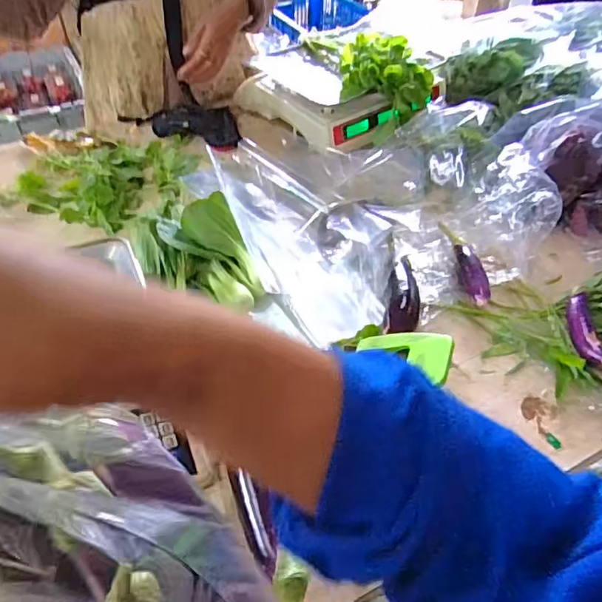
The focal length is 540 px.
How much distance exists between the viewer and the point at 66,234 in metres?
0.884

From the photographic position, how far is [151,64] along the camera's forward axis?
110.5 cm

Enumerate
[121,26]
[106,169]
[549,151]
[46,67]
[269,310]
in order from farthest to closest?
[46,67] > [121,26] > [106,169] > [549,151] > [269,310]

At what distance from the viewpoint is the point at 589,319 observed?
0.748 m

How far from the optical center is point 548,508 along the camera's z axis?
8.86 inches

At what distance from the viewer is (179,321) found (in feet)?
0.516

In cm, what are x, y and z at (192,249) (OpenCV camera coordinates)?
(-15.4, -7.3, 77.4)

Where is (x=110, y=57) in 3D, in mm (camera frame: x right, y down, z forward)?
(-391, -501, 1118)

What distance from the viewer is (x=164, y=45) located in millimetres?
1096

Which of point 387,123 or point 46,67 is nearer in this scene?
point 387,123

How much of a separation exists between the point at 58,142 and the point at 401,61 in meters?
0.668

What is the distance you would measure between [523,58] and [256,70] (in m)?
0.530

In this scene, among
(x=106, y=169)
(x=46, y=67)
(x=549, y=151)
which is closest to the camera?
(x=549, y=151)

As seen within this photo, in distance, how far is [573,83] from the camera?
0.970m

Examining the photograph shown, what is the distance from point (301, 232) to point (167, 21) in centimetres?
54.8

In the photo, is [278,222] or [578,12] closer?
[278,222]

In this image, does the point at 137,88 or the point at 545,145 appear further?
the point at 137,88

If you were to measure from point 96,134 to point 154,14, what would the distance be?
25.6 cm

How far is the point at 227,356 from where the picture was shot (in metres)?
0.166

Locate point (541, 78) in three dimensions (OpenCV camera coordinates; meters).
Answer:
(0.449, -0.415, 1.016)

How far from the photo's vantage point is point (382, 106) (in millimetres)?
1029

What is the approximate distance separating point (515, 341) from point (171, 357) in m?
0.655

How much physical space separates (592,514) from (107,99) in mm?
1215
